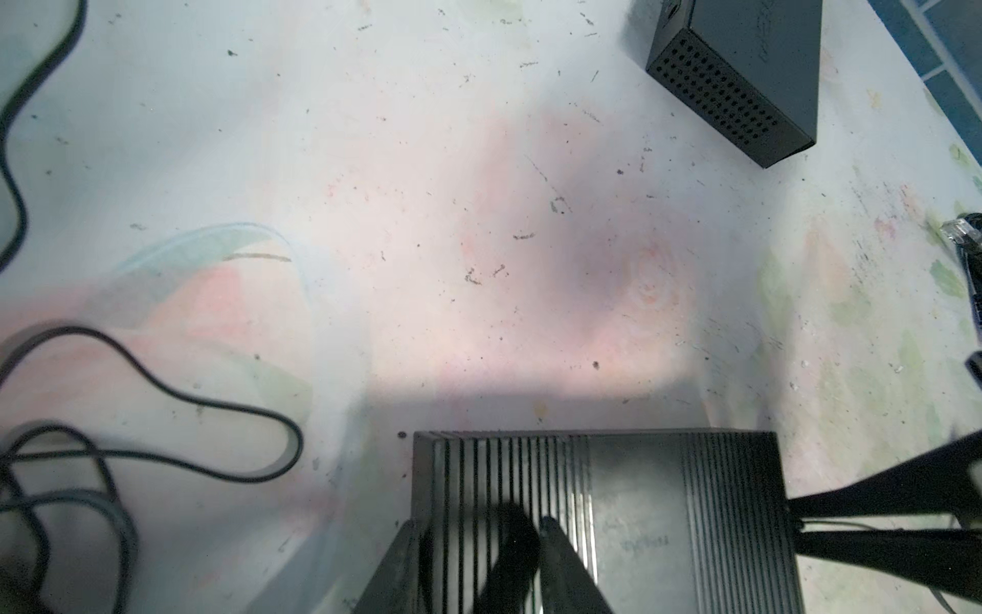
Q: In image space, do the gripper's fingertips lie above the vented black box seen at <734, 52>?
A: no
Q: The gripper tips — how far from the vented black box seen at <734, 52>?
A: 249 mm
